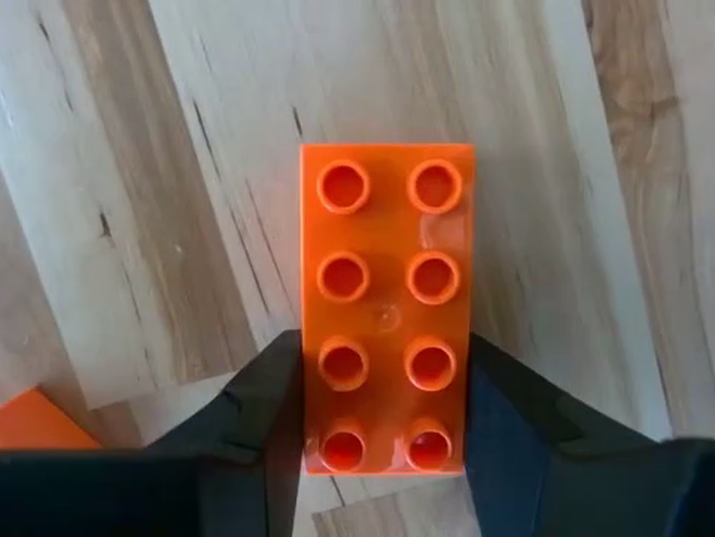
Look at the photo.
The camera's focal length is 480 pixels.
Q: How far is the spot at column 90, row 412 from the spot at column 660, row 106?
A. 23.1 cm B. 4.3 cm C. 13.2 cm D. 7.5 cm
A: C
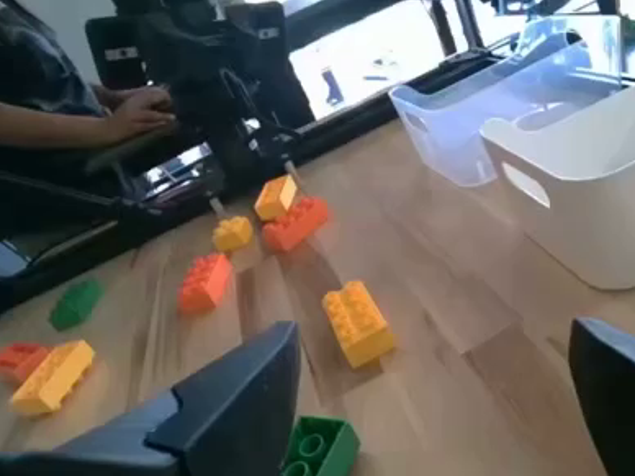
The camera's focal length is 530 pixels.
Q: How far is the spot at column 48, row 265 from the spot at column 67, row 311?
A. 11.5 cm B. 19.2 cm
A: B
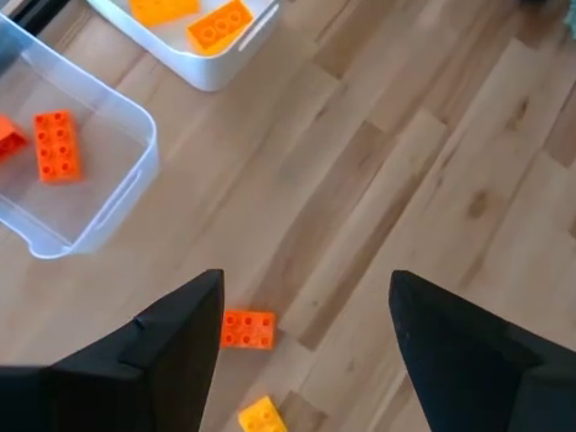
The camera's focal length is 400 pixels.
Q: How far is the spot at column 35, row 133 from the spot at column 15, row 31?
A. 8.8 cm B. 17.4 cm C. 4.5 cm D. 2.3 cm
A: A
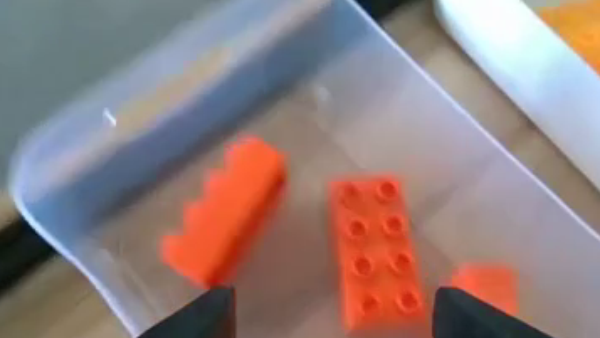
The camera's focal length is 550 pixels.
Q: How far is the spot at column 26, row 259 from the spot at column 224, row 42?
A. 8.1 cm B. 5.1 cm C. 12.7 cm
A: C
